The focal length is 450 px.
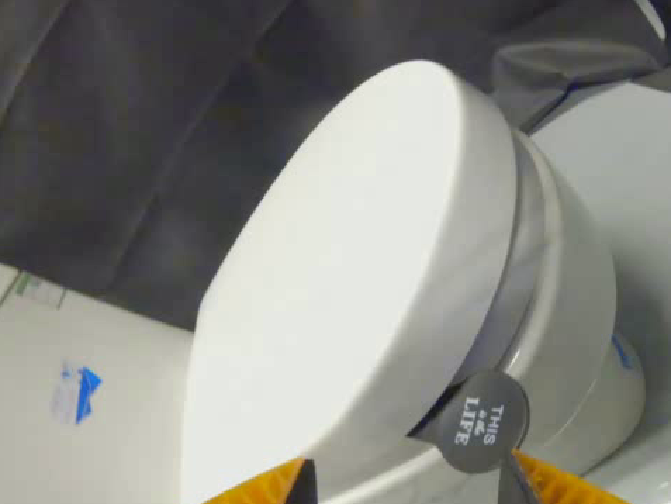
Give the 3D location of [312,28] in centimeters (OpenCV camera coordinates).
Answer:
(-6.5, -52.0, 81.7)

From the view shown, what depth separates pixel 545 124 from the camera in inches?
36.84

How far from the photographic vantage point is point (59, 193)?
0.883 meters

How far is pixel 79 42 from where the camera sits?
0.692 m

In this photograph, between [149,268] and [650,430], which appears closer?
[650,430]

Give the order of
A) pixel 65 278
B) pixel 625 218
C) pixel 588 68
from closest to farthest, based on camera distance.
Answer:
pixel 625 218 < pixel 588 68 < pixel 65 278

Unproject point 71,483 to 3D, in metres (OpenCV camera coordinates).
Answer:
(-0.290, 0.258, 0.346)

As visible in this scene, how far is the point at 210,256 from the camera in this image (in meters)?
1.104

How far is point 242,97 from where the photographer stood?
2.883 ft

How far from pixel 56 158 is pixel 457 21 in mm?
919

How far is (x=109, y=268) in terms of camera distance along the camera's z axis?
40.90 inches

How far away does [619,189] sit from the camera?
2.217ft

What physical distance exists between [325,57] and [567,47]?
0.514 meters

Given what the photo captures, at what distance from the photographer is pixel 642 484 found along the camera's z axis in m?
0.398

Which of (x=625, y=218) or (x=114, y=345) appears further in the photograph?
(x=625, y=218)

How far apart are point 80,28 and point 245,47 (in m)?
0.359

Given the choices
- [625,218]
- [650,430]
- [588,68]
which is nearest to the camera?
[650,430]

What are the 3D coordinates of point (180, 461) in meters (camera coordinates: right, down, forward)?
(-0.188, 0.264, 0.443)

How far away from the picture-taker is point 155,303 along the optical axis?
3.742ft

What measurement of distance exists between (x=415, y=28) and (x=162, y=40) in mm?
518

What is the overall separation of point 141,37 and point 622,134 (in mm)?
966

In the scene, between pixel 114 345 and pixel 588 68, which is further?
pixel 588 68

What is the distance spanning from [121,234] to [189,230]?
17.0 cm
